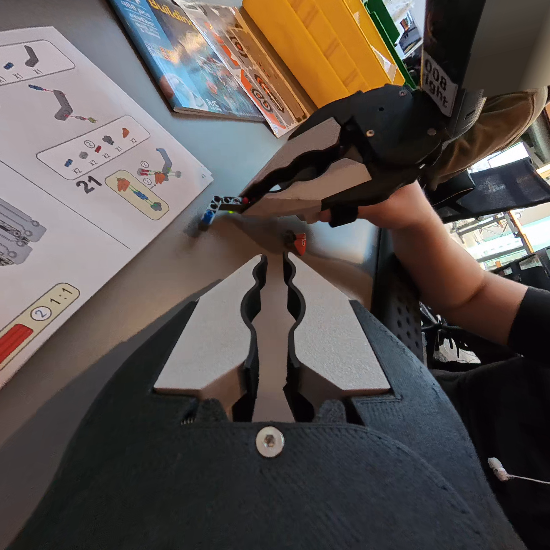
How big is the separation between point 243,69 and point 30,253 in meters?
0.305

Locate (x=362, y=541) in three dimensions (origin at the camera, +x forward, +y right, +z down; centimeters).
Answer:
(3.8, 1.4, 4.3)

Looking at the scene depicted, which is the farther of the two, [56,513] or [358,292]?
[358,292]

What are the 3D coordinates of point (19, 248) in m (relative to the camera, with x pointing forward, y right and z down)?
(0.104, -0.110, -0.011)

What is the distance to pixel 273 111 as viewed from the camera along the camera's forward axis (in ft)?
0.976

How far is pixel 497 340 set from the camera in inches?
13.18

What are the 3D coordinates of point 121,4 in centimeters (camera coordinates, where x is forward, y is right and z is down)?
(19.0, -12.1, -21.3)

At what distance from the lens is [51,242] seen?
0.368 feet

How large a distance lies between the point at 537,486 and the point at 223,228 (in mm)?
405

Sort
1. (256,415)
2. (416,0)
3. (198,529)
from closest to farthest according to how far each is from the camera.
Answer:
(198,529), (256,415), (416,0)

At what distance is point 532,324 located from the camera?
0.997ft

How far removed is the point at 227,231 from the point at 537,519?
1.323 ft

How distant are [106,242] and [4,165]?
52 millimetres

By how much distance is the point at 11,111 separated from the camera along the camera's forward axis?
12.3 centimetres

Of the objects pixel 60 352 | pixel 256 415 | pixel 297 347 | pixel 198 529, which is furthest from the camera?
pixel 256 415

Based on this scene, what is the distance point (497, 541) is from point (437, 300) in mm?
371

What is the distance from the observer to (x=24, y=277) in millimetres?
101

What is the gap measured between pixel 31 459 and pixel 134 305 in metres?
0.069

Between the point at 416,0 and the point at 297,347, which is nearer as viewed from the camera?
the point at 297,347

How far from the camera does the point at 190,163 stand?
18.9 cm

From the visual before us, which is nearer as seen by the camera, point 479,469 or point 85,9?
point 479,469

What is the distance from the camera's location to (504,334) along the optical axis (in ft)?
1.065

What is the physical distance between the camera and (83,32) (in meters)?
0.167
